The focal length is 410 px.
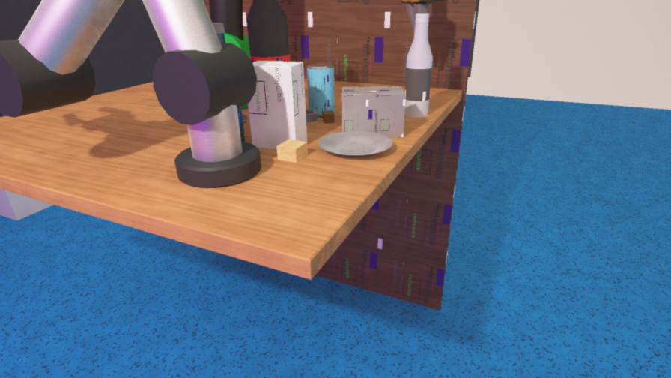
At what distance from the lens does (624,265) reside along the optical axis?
188.5 cm

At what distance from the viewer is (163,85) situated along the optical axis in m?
0.612

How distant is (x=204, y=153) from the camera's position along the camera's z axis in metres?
0.657

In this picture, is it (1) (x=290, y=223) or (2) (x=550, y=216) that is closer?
(1) (x=290, y=223)

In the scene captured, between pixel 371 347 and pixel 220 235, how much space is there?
43.90 inches

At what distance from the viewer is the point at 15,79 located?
0.580m

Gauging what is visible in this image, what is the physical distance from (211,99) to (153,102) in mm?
717

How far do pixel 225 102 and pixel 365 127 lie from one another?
0.328 m

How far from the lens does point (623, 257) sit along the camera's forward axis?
6.375ft

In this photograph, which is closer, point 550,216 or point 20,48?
point 20,48

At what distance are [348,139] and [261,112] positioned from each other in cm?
18.1

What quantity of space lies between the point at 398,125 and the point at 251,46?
361mm

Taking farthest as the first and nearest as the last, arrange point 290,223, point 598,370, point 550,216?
1. point 550,216
2. point 598,370
3. point 290,223

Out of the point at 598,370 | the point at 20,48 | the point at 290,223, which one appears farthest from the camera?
the point at 598,370

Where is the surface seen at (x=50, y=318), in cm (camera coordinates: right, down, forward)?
(-114.1, 51.7, 164.5)

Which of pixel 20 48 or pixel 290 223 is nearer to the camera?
pixel 290 223

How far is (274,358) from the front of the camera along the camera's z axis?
1.444 m

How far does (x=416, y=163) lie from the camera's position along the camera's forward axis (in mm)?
1435

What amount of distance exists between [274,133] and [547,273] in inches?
61.99

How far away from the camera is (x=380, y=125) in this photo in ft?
2.806

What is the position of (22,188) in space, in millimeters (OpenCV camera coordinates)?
(-532, -1, 699)

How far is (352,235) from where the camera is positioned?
1.684m

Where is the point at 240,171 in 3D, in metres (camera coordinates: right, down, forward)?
(-0.152, -0.028, 0.659)
